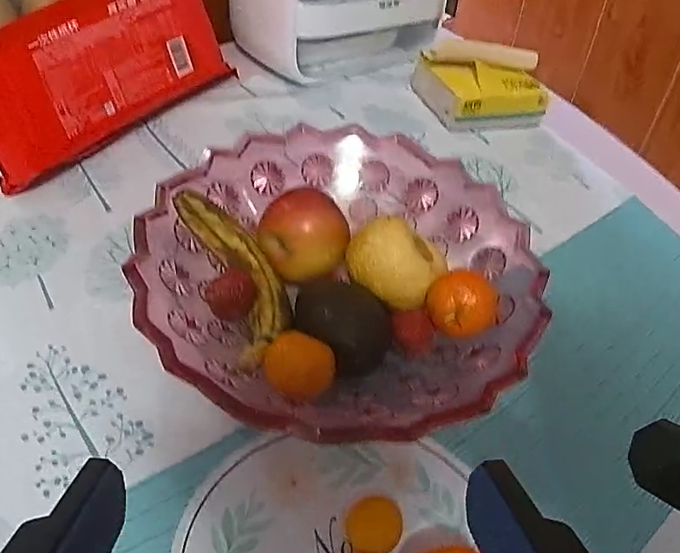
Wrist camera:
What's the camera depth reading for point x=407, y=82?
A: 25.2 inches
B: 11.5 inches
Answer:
A
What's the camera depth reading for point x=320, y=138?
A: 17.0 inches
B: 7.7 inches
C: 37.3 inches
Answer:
A
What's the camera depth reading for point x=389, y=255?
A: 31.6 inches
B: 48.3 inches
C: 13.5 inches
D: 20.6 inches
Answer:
C
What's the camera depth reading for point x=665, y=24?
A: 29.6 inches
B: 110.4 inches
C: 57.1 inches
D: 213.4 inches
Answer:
C
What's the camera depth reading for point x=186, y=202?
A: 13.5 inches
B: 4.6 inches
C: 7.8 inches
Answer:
A
